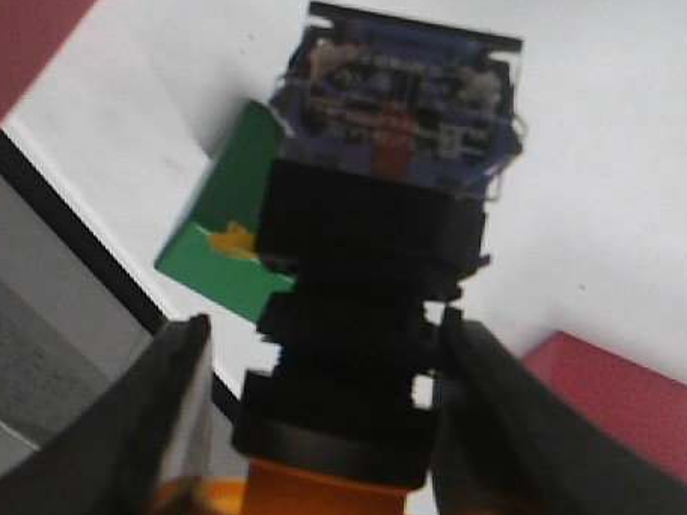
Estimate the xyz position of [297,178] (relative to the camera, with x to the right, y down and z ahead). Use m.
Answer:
(-0.007, -0.012, 0.109)

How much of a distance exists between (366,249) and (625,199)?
13.5 centimetres

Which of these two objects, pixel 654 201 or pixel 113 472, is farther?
pixel 654 201

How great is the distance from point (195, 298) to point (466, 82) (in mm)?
313

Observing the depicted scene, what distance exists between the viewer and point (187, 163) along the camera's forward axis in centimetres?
28.2

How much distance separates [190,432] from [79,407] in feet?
1.024

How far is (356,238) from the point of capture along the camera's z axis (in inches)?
4.19

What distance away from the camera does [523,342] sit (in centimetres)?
31.0

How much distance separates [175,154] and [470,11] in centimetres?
14.2

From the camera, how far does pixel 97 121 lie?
11.06 inches

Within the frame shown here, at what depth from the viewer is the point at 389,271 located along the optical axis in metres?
0.106

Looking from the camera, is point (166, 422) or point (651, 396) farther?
point (651, 396)

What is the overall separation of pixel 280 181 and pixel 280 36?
0.365ft

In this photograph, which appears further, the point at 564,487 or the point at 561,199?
the point at 561,199

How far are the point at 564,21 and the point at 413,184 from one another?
0.088 metres

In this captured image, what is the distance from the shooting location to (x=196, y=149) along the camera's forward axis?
0.272m

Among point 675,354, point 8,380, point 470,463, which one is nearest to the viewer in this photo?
point 470,463

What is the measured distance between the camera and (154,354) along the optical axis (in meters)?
0.108

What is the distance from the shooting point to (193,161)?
28.0 centimetres

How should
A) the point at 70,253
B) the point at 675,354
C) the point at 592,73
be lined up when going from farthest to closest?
1. the point at 70,253
2. the point at 675,354
3. the point at 592,73

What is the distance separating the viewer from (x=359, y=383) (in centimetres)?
10.4

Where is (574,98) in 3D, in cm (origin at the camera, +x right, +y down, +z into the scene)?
(5.9, -4.1, 18.9)

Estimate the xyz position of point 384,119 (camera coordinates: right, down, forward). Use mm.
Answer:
(6, -20, 109)
